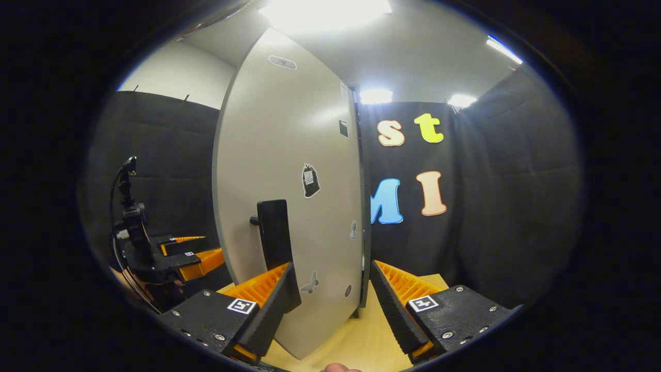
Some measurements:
<question>Work out whether pixel (403, 210) or pixel (396, 293) is the more distant one.</question>
<answer>pixel (403, 210)</answer>
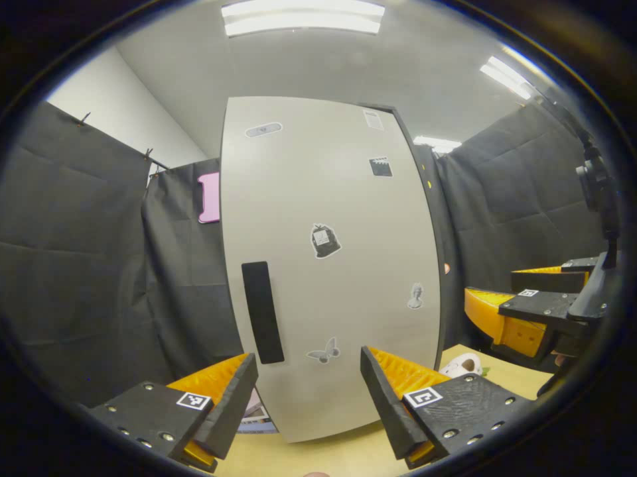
<question>Work out whether pixel (167, 250) or pixel (371, 97) is the more distant one.</question>
<answer>pixel (371, 97)</answer>
